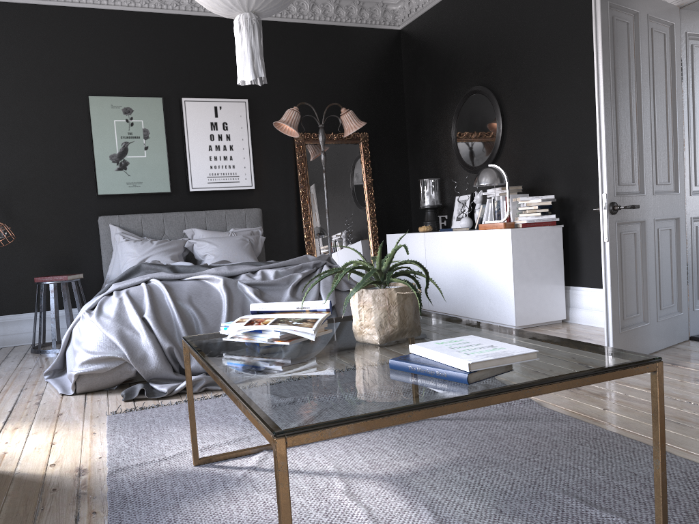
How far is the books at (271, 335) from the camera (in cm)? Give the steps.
Edge pixels: (227, 335), (332, 332)
Actual span ≈ 39.6 cm
Apparent span = √((332 − 227)² + (335 − 332)²) = 105 px
Focal length ≈ 610 px
Distance = focal length × actual span ÷ apparent span = 610 × 39.6 ÷ 105 = 230.1 cm
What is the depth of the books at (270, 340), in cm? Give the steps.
Edge pixels: (223, 338), (328, 334)
Actual span ≈ 39.1 cm
Apparent span = √((328 − 223)² + (338 − 334)²) = 105 px
Distance = focal length × actual span ÷ apparent span = 610 × 39.1 ÷ 105 = 227.2 cm
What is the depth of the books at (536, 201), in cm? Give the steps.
Edge pixels: (519, 204), (555, 199)
Actual span ≈ 32.6 cm
Apparent span = √((555 − 519)² + (204 − 199)²) = 36 px
Distance = focal length × actual span ÷ apparent span = 610 × 32.6 ÷ 36 = 552.4 cm
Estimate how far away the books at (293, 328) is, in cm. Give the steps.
Edge pixels: (220, 327), (327, 323)
Actual span ≈ 40.5 cm
Apparent span = √((327 − 220)² + (327 − 323)²) = 107 px
Distance = focal length × actual span ÷ apparent span = 610 × 40.5 ÷ 107 = 230.9 cm
